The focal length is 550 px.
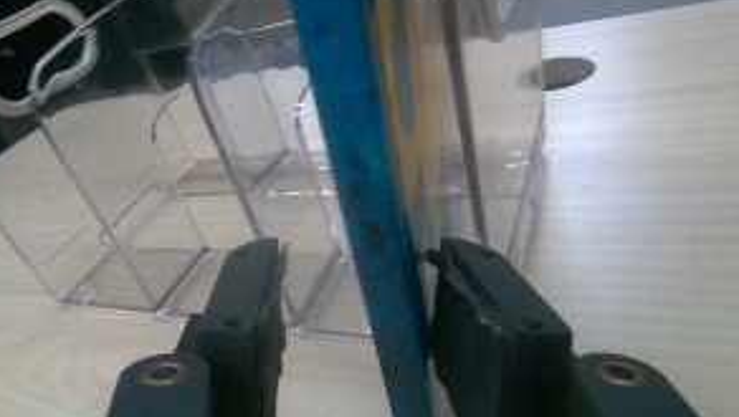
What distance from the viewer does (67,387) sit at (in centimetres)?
22.9

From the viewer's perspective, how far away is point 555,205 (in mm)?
256

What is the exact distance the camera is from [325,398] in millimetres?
195

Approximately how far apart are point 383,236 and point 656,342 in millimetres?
148

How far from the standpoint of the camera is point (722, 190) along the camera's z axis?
0.787 ft

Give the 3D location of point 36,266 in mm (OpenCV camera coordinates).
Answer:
(-173, 30, 267)

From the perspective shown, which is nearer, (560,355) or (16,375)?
(560,355)

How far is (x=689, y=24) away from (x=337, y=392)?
32.6 centimetres

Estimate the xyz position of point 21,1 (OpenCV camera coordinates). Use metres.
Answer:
(-0.167, -0.100, 0.252)

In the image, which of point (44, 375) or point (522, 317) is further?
point (44, 375)

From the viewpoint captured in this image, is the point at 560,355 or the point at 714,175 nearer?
the point at 560,355

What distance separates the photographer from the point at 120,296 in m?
0.270

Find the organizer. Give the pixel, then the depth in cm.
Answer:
[89,157], 24.2 cm

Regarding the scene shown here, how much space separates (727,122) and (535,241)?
11.8 cm

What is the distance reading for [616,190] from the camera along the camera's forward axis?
0.255 metres

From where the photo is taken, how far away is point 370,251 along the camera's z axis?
7.8 cm

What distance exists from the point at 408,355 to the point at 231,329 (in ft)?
0.096

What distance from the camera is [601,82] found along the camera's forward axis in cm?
33.9
